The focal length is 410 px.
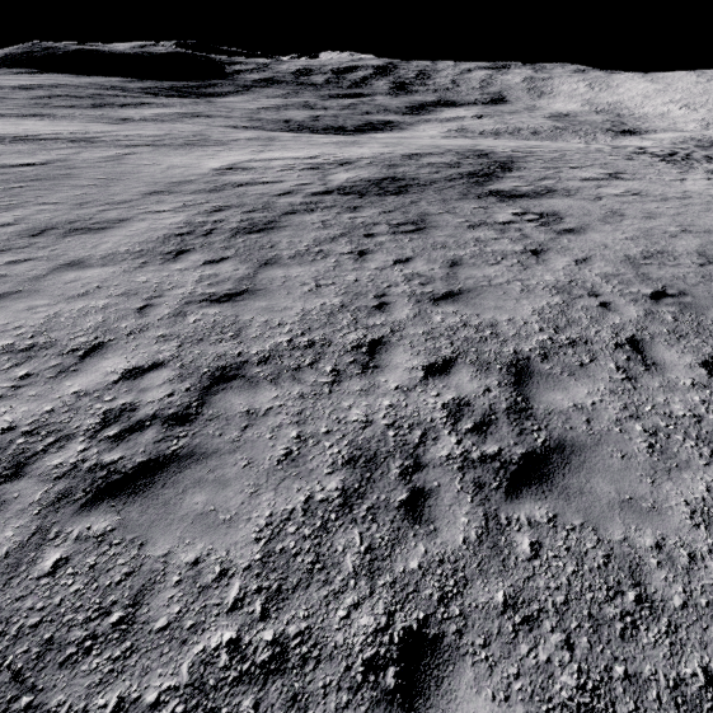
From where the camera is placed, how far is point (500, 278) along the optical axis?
838 centimetres

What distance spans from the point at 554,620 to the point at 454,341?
13.2ft

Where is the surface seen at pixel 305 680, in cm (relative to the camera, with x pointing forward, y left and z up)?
(275, 36, -227)

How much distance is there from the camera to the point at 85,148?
853 inches

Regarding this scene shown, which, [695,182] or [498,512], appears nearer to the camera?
[498,512]

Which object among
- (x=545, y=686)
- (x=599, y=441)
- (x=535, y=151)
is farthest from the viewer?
(x=535, y=151)

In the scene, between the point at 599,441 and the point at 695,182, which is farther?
the point at 695,182

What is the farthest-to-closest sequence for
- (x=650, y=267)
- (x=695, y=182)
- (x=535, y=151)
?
1. (x=535, y=151)
2. (x=695, y=182)
3. (x=650, y=267)

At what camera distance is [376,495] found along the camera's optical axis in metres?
3.98

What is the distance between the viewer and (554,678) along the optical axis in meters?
2.76

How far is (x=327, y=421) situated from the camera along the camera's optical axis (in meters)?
4.83

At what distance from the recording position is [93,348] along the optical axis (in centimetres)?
610

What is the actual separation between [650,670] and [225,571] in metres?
3.31

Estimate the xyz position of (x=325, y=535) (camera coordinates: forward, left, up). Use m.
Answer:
(3.63, 0.28, -1.63)

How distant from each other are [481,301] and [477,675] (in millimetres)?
5920

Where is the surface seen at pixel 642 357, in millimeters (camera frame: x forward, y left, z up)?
(6026, -4306, -28)

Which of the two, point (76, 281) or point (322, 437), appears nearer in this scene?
point (322, 437)

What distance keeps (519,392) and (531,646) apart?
306 cm

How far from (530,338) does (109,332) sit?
6638 mm

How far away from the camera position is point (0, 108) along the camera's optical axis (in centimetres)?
7878

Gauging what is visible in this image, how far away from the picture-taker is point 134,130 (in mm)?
29515

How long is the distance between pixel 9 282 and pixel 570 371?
10.1m

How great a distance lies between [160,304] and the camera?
7303 millimetres
